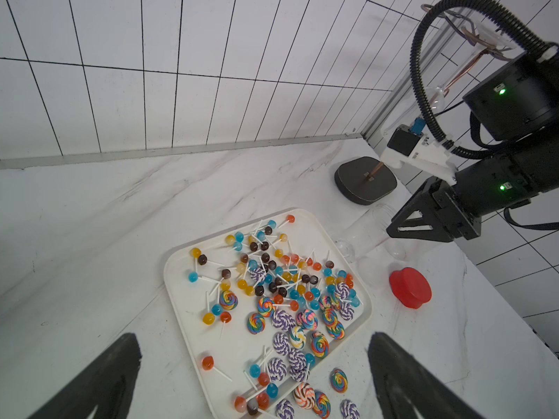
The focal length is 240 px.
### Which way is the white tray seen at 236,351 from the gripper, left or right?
Left

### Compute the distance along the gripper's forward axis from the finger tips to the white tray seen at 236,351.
134 millimeters

